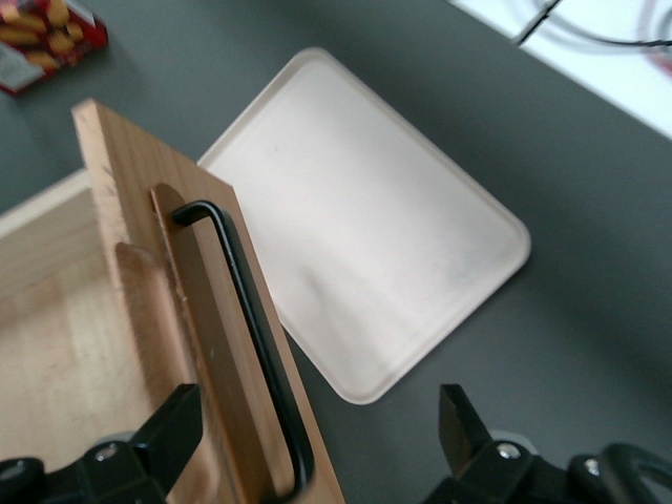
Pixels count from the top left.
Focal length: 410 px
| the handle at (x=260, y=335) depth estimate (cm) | 19.2 |
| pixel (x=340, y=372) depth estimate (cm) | 46.3 |
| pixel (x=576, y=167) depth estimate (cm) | 41.7 |
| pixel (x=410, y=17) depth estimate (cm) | 49.0 |
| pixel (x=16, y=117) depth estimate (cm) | 67.0 |
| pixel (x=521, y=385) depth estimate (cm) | 40.9 |
